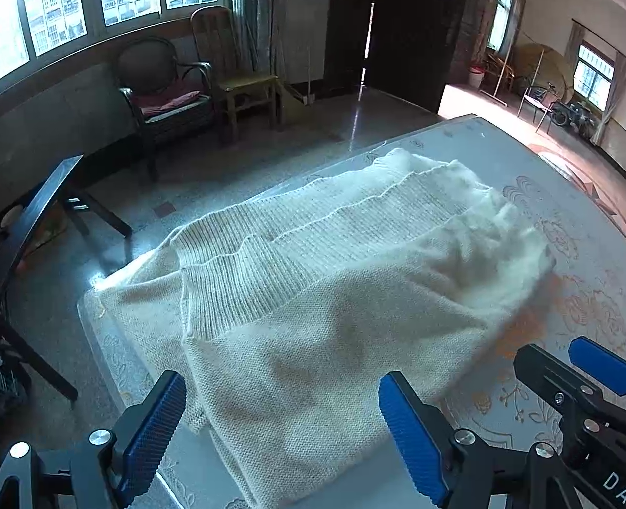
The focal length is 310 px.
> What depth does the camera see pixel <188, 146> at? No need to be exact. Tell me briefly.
About 190 cm from the camera.
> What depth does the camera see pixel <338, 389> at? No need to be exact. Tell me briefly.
About 20 cm from the camera.
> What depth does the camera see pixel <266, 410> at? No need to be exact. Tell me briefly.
About 19 cm from the camera.
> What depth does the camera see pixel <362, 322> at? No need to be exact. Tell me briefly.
About 23 cm from the camera.
